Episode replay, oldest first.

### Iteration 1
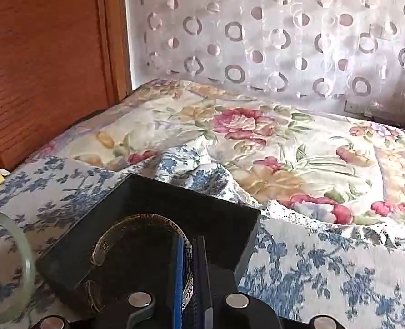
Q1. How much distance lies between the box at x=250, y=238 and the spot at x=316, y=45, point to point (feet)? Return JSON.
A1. {"answer_ft": 6.2}

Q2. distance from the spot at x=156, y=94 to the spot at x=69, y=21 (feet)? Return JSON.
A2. {"answer_ft": 1.8}

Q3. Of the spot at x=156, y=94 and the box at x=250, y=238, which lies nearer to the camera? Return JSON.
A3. {"answer": "box at x=250, y=238"}

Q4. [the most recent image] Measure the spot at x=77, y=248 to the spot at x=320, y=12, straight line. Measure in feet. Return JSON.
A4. {"answer_ft": 6.5}


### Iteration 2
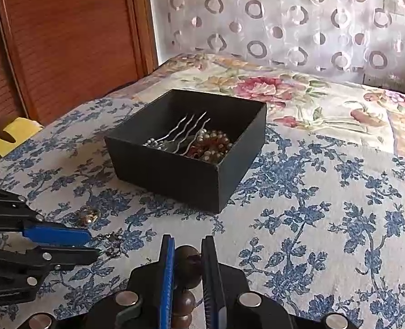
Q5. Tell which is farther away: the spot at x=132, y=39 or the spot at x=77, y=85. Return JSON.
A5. {"answer": "spot at x=132, y=39"}

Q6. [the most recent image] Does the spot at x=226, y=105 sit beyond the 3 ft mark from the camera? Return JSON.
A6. {"answer": false}

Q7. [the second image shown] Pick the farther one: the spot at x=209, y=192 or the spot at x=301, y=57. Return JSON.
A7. {"answer": "spot at x=301, y=57"}

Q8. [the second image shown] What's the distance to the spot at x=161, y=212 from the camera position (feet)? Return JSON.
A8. {"answer_ft": 0.9}

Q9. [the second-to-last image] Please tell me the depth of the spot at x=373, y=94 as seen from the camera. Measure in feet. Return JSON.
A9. {"answer_ft": 5.5}

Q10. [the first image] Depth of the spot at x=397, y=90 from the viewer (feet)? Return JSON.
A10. {"answer_ft": 5.2}

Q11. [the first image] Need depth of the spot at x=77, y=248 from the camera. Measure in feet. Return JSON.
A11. {"answer_ft": 0.7}

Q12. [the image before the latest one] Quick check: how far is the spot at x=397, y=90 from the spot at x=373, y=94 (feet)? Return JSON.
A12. {"answer_ft": 0.6}

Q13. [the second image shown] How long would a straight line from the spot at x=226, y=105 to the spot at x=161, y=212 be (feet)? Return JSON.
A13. {"answer_ft": 0.5}

